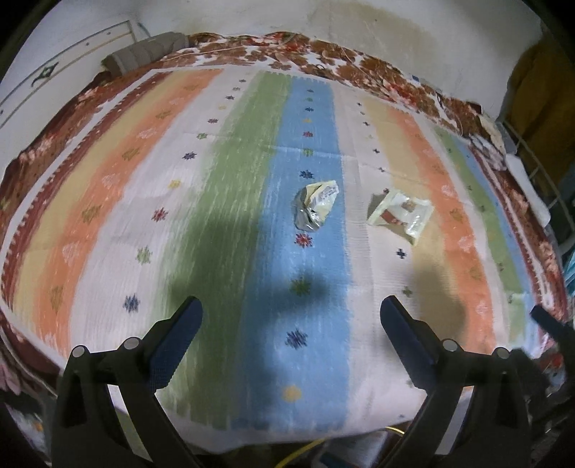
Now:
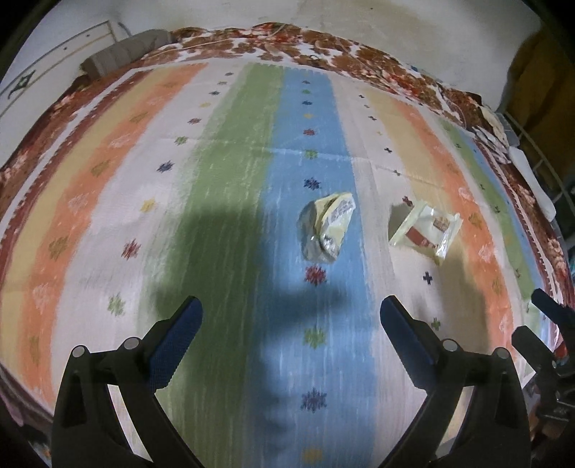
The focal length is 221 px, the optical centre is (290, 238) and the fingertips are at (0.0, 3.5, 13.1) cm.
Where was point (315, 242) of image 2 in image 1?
[304, 214]
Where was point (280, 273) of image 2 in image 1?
[276, 237]
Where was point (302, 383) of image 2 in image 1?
[287, 325]
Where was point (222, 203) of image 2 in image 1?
[235, 184]
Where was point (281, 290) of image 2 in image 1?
[276, 249]
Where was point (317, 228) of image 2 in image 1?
[306, 204]
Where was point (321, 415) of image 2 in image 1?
[302, 353]
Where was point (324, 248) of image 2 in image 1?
[310, 218]
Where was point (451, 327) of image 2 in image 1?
[423, 299]
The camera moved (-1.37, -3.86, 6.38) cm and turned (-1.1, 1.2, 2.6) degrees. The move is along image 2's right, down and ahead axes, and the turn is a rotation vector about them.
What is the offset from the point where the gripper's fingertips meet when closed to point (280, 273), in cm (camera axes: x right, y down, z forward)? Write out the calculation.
Same point in image 1: (276, 237)
Lens distortion: small
With the camera's turn undone = (276, 237) rotated by (1.1, -1.2, -2.6) degrees = (271, 233)
Parallax in y = 233 − 273 = -40 px
Pixels from centre = 233 − 238 = -5 px
Depth = (focal length × move down − pixels from centre × move ahead) ÷ parallax = (221 × (-3.86) − (-5) × 6.38) ÷ (-40) = (-853.06 − (-31.9)) ÷ (-40) = -821.16 ÷ (-40) = 20.5 cm
Right of the camera = (x − centre x) × depth ÷ focal length = (280 − 290) × 20.5 ÷ 221 = -0.9 cm
Down from the camera = (y − centre y) × depth ÷ focal length = (273 − 238) × 20.5 ÷ 221 = 3.2 cm
From the fingertips = (right, down, depth) − fingertips = (-0.9, 3.2, 20.5) − (0.0, 3.5, 13.1) = (-0.9, -0.3, 7.4) cm
Would the fingertips close on that exact spot? no
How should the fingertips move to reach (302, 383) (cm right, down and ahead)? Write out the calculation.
Same point in image 1: (287, 325)
Lens distortion: too large to triangulate
Depth ≈ 15.8 cm
Right of the camera ≈ 1.0 cm
Down from the camera ≈ 12.3 cm
From the fingertips = (right, down, depth) − fingertips = (1.0, 12.3, 15.8) − (0.0, 3.5, 13.1) = (1.0, 8.8, 2.7) cm
Would the fingertips close on that exact spot? no
